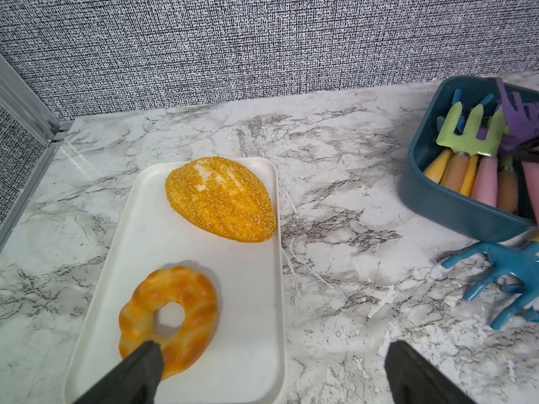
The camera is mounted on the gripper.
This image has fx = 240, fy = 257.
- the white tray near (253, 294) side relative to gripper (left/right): left
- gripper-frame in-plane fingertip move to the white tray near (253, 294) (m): left 0.018, down 0.110
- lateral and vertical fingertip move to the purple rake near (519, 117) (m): right 0.323, up 0.057
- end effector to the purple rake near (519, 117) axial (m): 0.265
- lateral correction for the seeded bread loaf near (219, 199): left
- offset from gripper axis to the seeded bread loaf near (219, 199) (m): left 0.058, down 0.023
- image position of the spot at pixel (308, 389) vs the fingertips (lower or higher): lower
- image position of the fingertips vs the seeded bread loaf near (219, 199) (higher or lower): lower
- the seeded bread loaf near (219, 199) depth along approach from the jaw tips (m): 0.199
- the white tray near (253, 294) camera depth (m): 0.273
